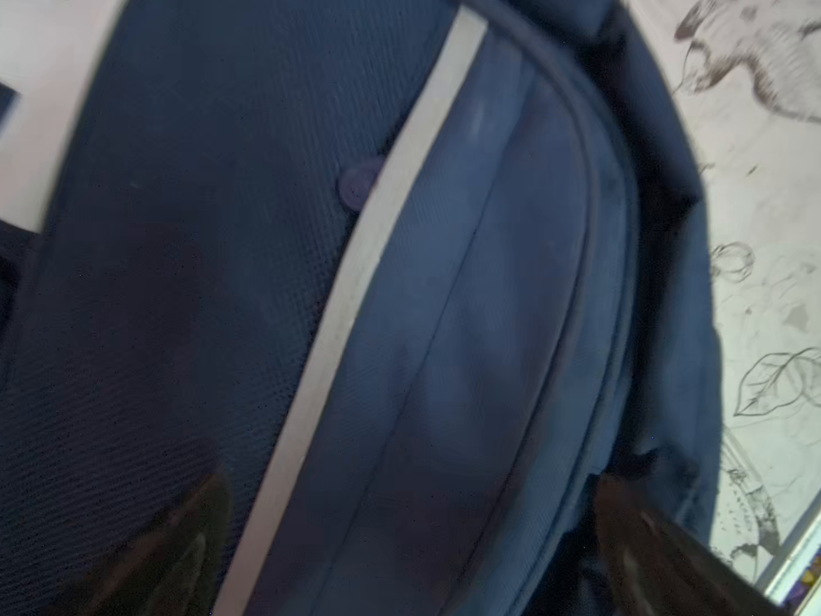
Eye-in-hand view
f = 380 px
Is the bag at (128, 407) closer to the image's right edge than to its left edge? Answer: No
Suppose a robot drags the bag at (128, 407) a little to the left. Relative to the image, is that toward the centre or away from the centre? Answer: Away from the centre
